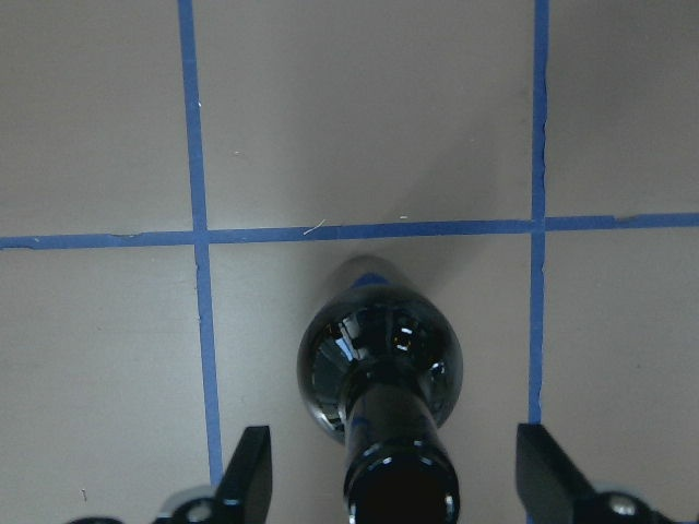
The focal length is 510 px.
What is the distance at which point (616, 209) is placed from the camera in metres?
0.358

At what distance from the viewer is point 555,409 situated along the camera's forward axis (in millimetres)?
377

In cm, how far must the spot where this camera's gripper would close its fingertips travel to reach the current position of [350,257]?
21.2

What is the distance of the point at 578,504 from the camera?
0.366 ft

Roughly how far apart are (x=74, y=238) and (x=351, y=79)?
0.227 m

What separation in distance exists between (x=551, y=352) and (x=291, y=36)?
291 mm

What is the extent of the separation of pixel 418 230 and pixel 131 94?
221 millimetres

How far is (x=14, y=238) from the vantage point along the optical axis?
14.25 inches

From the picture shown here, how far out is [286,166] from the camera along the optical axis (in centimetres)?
35.5

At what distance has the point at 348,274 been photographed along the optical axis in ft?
1.194

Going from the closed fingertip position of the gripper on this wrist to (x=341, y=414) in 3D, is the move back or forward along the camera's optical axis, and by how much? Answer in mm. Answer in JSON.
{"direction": "forward", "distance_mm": 31}

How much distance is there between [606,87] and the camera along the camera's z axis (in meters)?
0.348

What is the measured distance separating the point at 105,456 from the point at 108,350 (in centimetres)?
8.3

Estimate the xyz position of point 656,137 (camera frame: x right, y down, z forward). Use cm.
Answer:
(21.1, -8.7, 35.2)

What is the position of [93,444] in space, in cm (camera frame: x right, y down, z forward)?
(-19.8, 13.9, 38.1)

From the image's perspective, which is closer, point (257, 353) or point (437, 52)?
point (437, 52)

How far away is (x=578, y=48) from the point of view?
1.131ft

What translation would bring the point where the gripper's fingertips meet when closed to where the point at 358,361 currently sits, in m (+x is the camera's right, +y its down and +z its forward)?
(-0.010, -0.019, 0.035)

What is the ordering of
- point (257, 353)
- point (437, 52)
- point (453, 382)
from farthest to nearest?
point (257, 353) → point (437, 52) → point (453, 382)

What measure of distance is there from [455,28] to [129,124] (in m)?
0.235

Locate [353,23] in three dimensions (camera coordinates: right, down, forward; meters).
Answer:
(-0.001, -0.162, 0.343)

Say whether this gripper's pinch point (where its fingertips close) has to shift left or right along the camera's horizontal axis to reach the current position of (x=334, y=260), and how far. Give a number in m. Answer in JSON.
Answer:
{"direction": "left", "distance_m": 0.026}

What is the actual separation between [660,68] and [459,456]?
31.2 centimetres

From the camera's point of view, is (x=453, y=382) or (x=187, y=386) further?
(x=187, y=386)

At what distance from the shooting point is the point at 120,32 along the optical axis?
34.4 cm

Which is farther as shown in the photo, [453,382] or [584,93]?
[584,93]

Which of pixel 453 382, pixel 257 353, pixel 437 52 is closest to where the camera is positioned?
pixel 453 382
